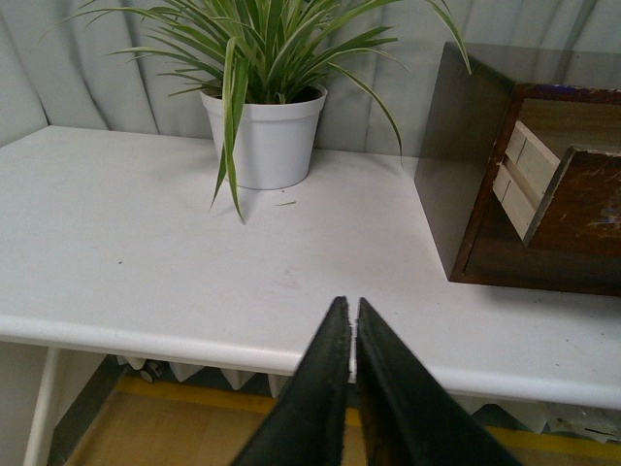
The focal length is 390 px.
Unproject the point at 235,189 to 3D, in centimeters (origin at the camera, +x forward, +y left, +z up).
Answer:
(46.2, 8.9, 5.8)

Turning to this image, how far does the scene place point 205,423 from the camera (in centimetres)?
94.2

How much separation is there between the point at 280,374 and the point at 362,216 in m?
0.260

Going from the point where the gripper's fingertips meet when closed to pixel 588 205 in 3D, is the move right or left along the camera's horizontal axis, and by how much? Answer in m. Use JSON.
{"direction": "right", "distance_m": 0.168}

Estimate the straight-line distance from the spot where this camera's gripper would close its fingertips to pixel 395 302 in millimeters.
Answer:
298

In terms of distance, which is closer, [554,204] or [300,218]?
[554,204]

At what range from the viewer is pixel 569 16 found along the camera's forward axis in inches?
21.18

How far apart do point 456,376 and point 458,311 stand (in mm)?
76

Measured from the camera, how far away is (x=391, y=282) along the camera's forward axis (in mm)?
413

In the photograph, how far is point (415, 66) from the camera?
590 millimetres

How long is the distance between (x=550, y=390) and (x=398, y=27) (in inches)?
19.79

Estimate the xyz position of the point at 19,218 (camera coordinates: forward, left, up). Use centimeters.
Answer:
(47.2, 35.7, 2.4)

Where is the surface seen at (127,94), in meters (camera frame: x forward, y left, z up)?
(0.683, 0.325, 0.256)

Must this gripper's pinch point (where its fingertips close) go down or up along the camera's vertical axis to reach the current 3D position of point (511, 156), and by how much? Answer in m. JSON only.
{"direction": "up", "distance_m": 0.085}

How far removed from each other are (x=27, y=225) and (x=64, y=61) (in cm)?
35.8

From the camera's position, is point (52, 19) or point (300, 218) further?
point (52, 19)

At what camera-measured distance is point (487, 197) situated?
13.84 inches

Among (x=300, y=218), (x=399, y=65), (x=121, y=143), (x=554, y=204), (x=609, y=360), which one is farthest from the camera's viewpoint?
(x=121, y=143)

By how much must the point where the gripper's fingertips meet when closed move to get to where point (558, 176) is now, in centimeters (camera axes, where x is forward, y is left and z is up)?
(13.8, -14.5, 5.7)

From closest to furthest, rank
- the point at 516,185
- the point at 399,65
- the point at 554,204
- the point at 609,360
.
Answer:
the point at 554,204 < the point at 516,185 < the point at 609,360 < the point at 399,65

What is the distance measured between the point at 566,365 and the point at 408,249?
7.61 inches

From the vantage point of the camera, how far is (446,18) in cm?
39.0

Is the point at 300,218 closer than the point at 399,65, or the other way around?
the point at 300,218

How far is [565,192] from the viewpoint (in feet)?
0.796

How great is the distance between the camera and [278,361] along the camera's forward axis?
0.326 meters

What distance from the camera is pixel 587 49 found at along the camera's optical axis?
1.826 feet

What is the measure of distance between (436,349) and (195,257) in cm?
26.5
